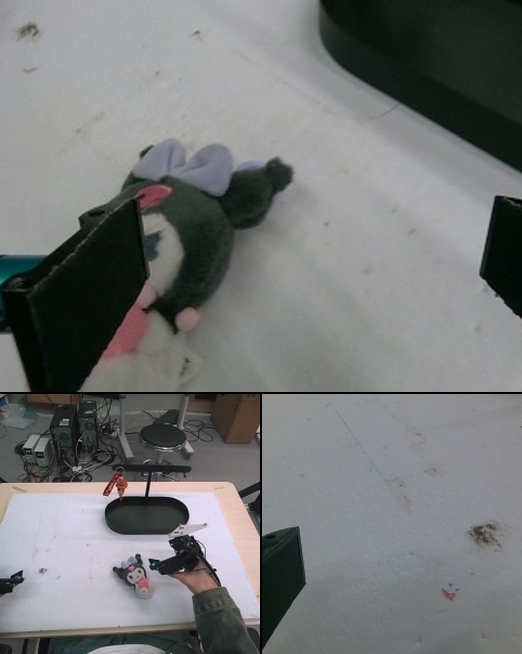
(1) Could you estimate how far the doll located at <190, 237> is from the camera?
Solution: Somewhere near 14.3 cm.
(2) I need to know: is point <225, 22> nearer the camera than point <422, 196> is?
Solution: no
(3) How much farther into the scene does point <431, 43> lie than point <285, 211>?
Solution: By about 4.8 cm.
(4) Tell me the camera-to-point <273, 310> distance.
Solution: I'd estimate 17.1 cm.
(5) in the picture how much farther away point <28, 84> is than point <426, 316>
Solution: Around 12.1 cm, I think.
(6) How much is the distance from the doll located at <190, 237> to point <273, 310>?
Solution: Approximately 5.9 cm.
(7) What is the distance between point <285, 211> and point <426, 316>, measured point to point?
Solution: roughly 8.6 cm
